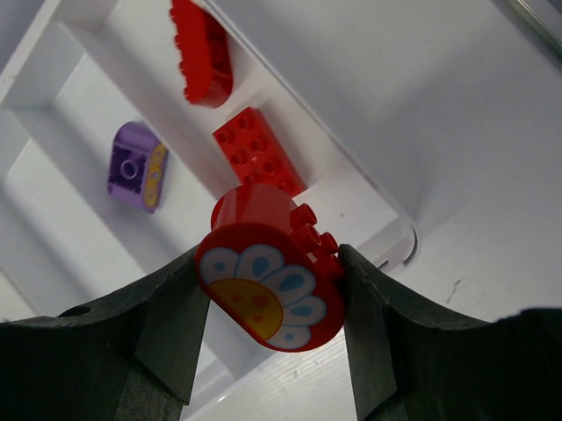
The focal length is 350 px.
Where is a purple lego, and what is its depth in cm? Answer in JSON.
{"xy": [139, 157], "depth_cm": 24.3}
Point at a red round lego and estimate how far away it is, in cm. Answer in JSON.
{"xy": [268, 267], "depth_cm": 11.7}
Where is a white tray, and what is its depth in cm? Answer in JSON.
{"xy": [59, 140], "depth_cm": 26.9}
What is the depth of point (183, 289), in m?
0.10
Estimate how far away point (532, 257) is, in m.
0.21
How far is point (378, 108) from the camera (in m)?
0.21
